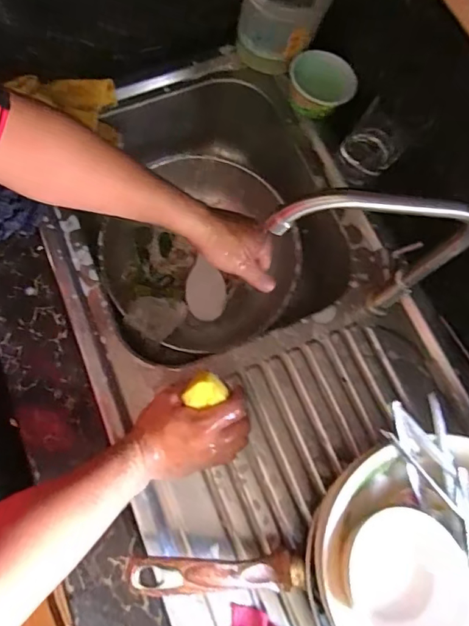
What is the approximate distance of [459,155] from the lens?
1.845ft

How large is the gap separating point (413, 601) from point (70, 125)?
53.4 cm

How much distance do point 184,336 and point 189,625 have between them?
0.350 m

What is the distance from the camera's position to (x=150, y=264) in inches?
30.72

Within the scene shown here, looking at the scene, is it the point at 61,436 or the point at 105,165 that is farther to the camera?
the point at 61,436

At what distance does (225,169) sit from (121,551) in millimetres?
543

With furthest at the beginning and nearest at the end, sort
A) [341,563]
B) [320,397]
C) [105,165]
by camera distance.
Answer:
[320,397], [341,563], [105,165]

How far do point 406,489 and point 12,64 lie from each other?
685mm

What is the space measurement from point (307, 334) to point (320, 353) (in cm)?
2.8

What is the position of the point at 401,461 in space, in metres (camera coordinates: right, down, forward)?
(0.159, 0.141, 0.517)

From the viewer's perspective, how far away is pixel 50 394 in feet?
1.824

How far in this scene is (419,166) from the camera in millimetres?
605

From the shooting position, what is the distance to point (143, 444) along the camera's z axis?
505 mm

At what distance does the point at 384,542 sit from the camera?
48.6cm

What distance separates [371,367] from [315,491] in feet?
0.530

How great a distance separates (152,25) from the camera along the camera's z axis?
624mm

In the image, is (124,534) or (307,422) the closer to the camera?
(124,534)

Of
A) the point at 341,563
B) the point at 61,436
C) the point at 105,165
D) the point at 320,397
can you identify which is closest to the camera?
the point at 105,165

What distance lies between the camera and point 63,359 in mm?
566

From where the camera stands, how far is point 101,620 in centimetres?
52.0

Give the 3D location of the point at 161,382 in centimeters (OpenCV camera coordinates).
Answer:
(-9.3, 8.0, 58.2)

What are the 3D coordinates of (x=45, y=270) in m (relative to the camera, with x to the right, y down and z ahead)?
(-0.246, -0.057, 0.582)
